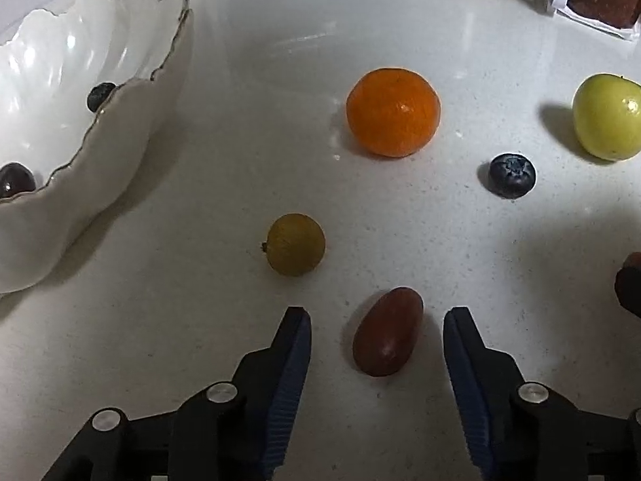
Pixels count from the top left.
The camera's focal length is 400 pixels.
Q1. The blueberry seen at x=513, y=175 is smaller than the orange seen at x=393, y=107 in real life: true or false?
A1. true

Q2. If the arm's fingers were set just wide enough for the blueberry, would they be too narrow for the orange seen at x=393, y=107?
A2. yes

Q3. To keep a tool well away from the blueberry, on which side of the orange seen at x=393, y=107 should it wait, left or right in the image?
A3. left

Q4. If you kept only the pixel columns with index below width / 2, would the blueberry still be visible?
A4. no

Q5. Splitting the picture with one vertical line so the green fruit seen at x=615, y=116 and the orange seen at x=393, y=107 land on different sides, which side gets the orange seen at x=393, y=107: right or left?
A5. left

